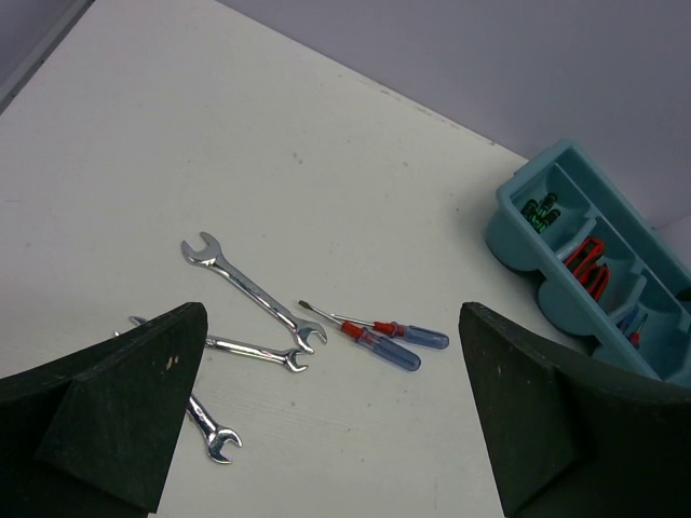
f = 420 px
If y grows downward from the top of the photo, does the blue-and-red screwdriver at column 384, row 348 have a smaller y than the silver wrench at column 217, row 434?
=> Yes
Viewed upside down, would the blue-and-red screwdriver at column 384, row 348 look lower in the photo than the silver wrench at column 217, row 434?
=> Yes
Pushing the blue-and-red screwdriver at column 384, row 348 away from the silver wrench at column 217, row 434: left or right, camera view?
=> Right
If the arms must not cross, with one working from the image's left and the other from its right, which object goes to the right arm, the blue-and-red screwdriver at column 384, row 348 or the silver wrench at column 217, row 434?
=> The blue-and-red screwdriver
